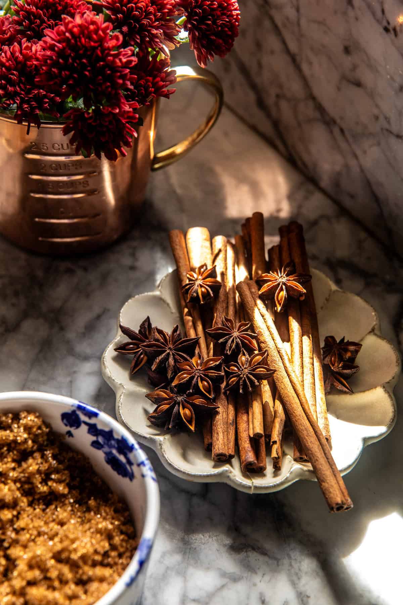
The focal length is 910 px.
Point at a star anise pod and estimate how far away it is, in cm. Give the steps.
Pixel: (177, 409)
Opposite edges: (150, 414), (218, 406)
Span in pixels = sqrt((218 - 150)^2 + (414 - 406)^2) = 68 px
Real span ≈ 3.2 cm
Depth = focal length * real span / span in pixels = 910 * 3.2 / 68 = 42.8 cm
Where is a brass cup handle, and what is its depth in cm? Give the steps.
Pixel: (203, 127)
Opposite edges: (164, 167), (210, 71)
Span in pixels = sqrt((210 - 164)^2 + (167 - 71)^2) = 106 px
Real span ≈ 5.9 cm
Depth = focal length * real span / span in pixels = 910 * 5.9 / 106 = 50.7 cm
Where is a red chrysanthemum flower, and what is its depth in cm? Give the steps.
Pixel: (85, 60)
Opposite edges: (40, 40), (129, 78)
Span in pixels = sqrt((129 - 40)^2 + (78 - 40)^2) = 97 px
Real span ≈ 4.1 cm
Depth = focal length * real span / span in pixels = 910 * 4.1 / 97 = 38.5 cm
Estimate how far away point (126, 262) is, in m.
0.522
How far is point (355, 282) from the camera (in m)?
0.520
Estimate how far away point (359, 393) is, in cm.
44.5
